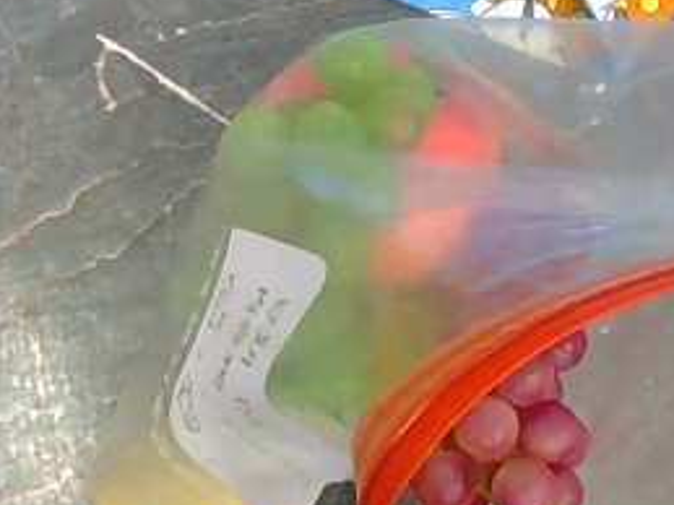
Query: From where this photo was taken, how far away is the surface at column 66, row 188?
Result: about 35.4cm
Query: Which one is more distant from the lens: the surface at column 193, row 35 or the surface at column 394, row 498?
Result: the surface at column 193, row 35
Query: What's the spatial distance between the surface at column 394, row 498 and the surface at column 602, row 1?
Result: about 27.3cm
